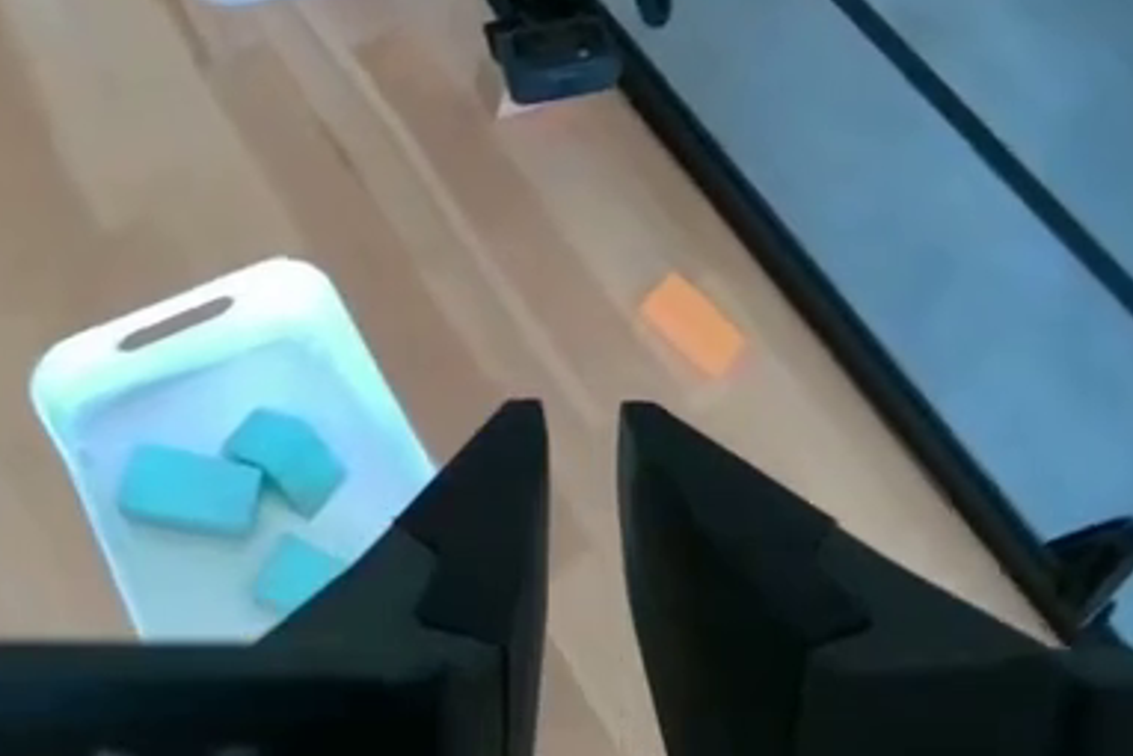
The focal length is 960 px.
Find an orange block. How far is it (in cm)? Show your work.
Pixel: (692, 321)
Edge pixels: (655, 287), (730, 363)
Size in pixels = √((730 - 655)² + (363 - 287)²) = 107 px
True size ≈ 6.3 cm
Distance from the camera = focal length · true size / size in pixels = 960 · 6.3 / 107 = 56.5 cm
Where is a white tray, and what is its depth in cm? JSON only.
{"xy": [250, 345], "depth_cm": 50.5}
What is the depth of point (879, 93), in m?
1.930
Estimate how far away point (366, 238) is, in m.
0.566
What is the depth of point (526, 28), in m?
0.483
